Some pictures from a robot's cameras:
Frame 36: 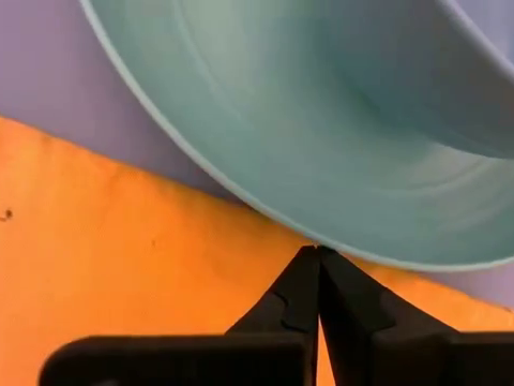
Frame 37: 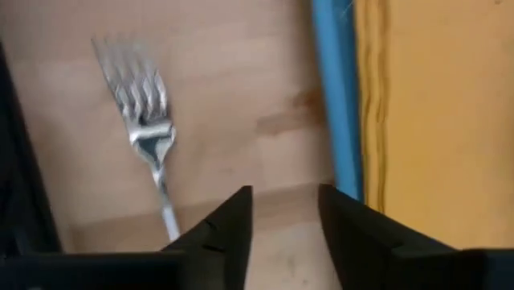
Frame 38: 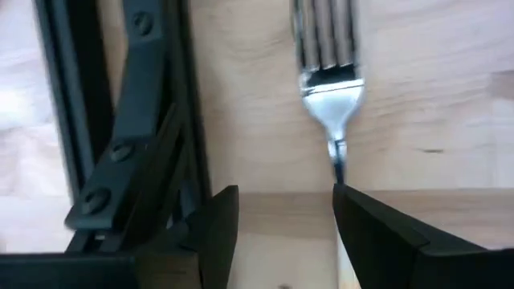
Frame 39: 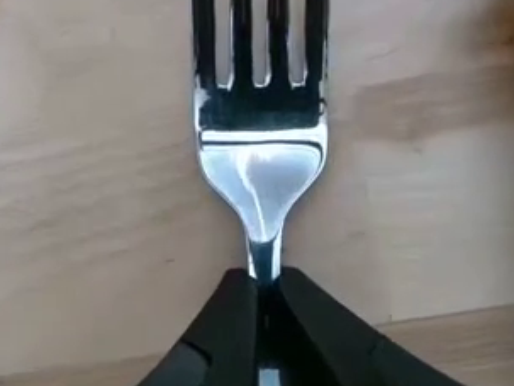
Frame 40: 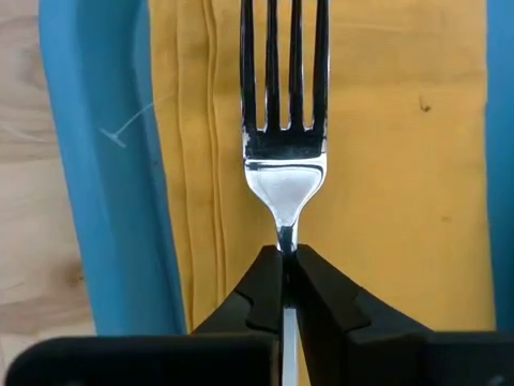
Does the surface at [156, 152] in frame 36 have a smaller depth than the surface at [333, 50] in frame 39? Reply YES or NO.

NO

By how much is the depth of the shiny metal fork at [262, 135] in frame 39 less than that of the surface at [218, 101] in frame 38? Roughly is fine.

24 mm

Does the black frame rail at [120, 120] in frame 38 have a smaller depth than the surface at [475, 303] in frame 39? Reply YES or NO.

YES

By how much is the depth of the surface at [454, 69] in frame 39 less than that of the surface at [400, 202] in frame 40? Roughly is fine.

21 mm

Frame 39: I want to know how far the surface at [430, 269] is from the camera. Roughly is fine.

105 mm

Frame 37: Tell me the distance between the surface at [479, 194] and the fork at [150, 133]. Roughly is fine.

206 mm

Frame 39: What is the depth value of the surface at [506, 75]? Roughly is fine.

105 mm

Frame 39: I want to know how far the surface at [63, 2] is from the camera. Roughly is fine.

100 mm

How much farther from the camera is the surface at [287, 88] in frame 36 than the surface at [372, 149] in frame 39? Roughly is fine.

34 mm

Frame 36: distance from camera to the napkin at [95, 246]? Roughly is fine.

109 mm

